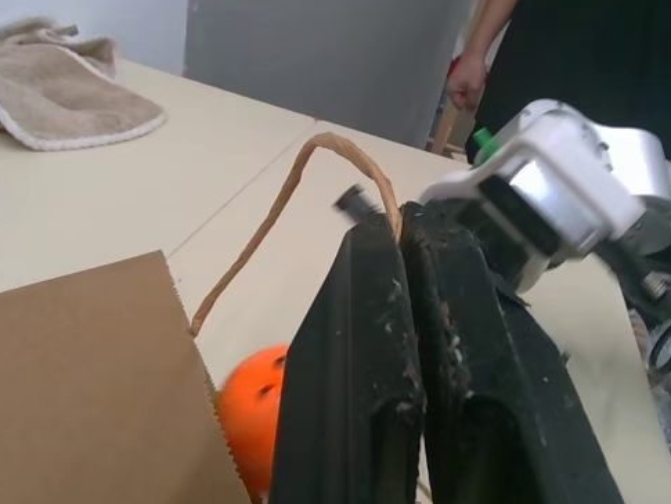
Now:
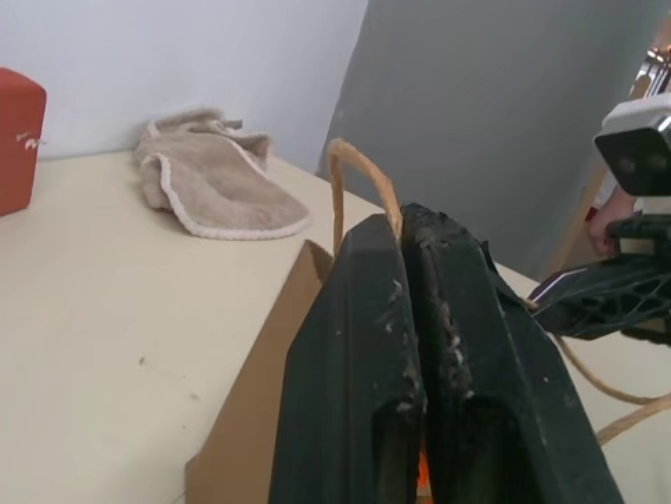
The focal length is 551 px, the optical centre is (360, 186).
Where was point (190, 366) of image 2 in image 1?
[40, 270]
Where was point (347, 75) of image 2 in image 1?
out of view
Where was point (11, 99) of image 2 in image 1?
out of view
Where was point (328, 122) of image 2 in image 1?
[184, 17]
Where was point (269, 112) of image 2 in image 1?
[111, 14]
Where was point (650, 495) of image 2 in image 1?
hidden
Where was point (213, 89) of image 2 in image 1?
out of view
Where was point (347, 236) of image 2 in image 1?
on the gripper
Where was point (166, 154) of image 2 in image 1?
out of view
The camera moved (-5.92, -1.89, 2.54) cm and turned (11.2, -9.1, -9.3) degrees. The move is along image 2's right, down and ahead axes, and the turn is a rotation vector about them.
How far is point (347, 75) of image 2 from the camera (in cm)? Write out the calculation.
Same point in image 1: out of view, so can't triangulate
Depth by eye ≈ 105.8 cm
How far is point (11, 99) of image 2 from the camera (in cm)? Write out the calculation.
Same point in image 1: out of view, so can't triangulate
Depth by eye ≈ 42.9 cm
